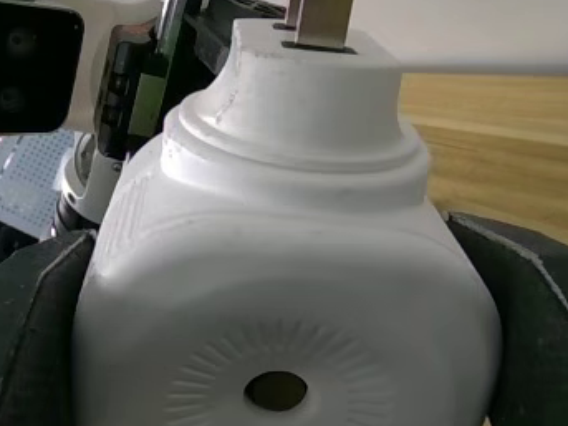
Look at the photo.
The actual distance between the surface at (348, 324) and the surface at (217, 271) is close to 1.7 centimeters.
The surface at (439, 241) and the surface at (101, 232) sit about 4.5 centimeters from each other.
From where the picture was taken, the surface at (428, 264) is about 8.0 centimeters away.
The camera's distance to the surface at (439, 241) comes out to 8.3 centimeters.
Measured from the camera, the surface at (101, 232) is 9.0 centimeters away.
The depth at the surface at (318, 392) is 8.6 centimeters.
